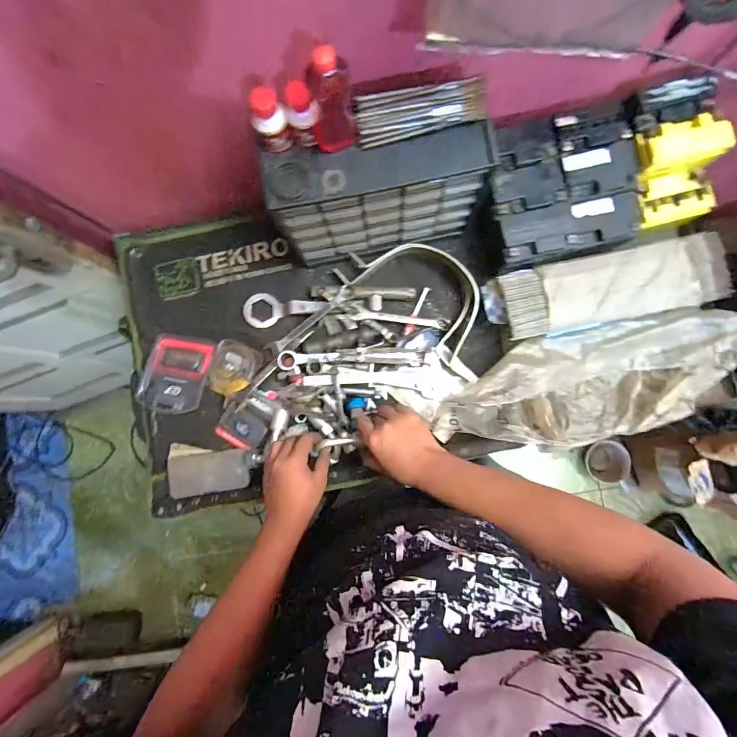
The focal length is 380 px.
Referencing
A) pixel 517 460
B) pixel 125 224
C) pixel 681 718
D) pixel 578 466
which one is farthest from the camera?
pixel 517 460

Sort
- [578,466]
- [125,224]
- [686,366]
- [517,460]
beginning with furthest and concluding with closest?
1. [517,460]
2. [578,466]
3. [125,224]
4. [686,366]

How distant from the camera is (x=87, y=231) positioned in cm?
64.5

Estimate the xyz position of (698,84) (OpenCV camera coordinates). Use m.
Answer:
(0.473, -0.407, 0.540)

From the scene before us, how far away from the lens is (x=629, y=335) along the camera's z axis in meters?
0.61

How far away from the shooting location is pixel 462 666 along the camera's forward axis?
24.4cm

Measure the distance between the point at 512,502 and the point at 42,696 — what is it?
5.335 feet

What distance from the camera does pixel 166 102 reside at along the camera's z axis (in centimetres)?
57.7

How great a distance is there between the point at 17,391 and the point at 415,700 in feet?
4.58

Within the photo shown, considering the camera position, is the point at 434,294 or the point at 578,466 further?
the point at 578,466

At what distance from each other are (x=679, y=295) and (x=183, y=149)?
0.83m

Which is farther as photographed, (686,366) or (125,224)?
(125,224)

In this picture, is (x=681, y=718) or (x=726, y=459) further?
(x=726, y=459)

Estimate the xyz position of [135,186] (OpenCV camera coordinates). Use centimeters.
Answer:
(-38.2, -29.8, 61.7)

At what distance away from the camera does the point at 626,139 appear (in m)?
0.57

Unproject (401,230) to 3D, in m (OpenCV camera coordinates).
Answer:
(0.054, -0.225, 0.615)

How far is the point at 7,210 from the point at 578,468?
1615 mm

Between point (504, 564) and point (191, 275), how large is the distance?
0.66m

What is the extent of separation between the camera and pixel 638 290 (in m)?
0.59

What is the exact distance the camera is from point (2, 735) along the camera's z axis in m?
0.90

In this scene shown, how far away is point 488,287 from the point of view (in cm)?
61.6

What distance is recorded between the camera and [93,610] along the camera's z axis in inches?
52.99

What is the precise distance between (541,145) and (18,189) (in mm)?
760
